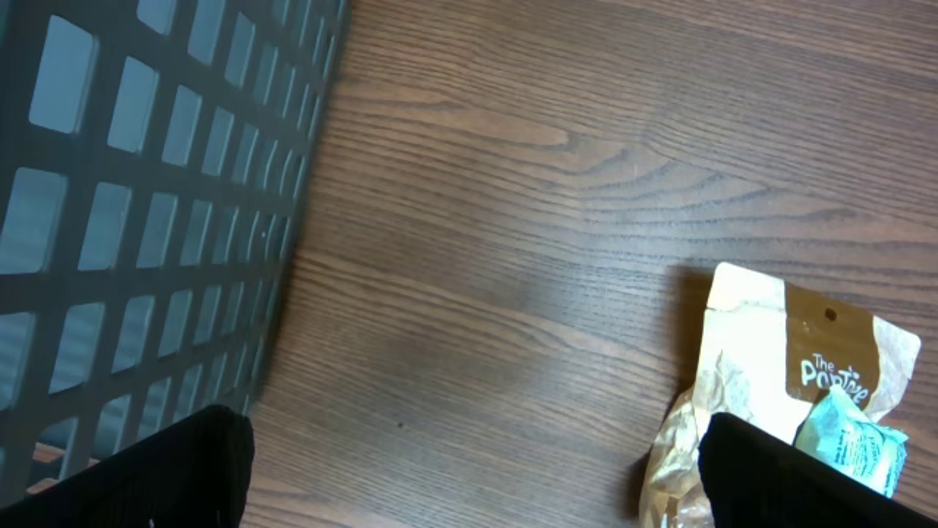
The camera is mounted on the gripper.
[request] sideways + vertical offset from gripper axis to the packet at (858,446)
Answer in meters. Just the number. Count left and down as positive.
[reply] (-0.195, 0.113)
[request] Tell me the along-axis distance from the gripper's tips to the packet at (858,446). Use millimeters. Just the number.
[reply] 102
